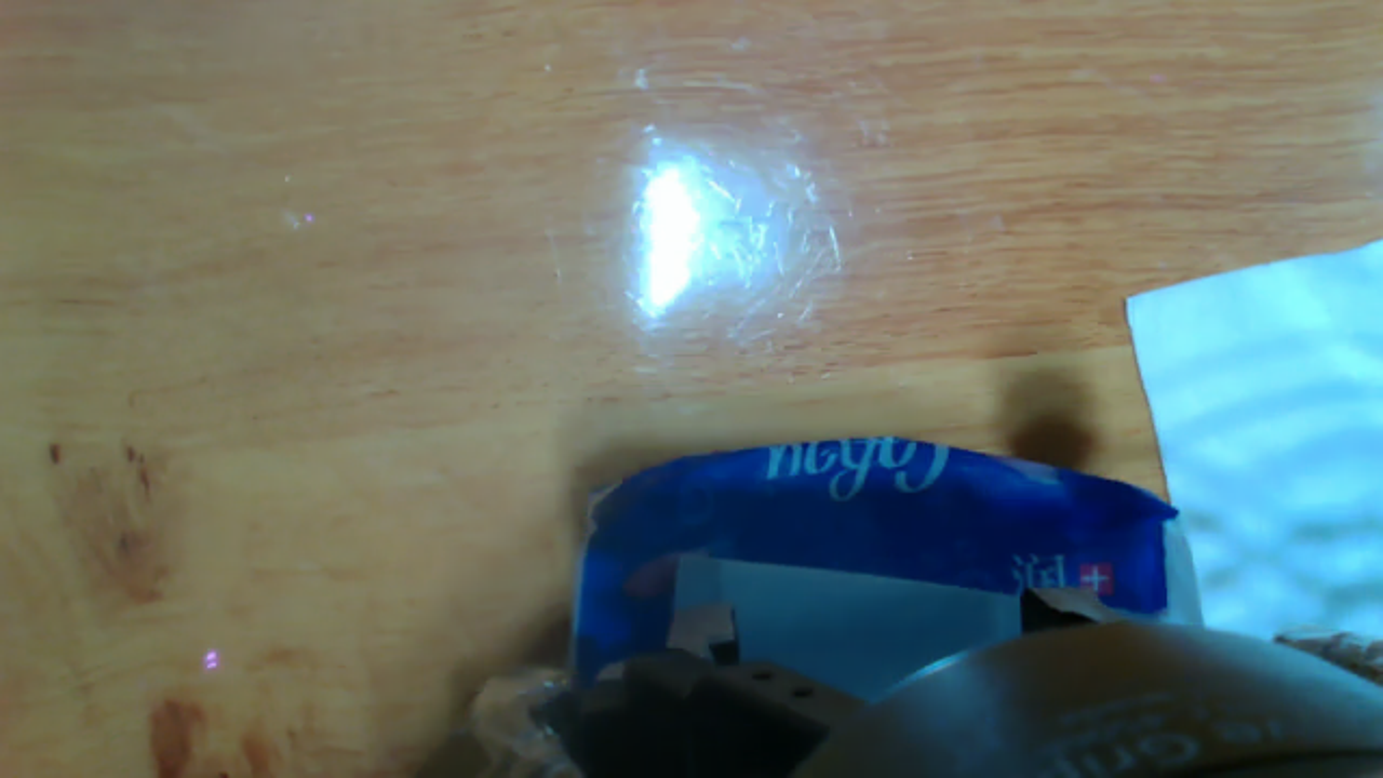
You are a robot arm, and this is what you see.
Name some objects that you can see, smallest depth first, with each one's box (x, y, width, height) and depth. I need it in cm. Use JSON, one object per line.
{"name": "blue tissue pack", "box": [573, 437, 626, 248], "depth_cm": 23.2}
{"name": "white paper tissue", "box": [1128, 242, 255, 393], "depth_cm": 26.2}

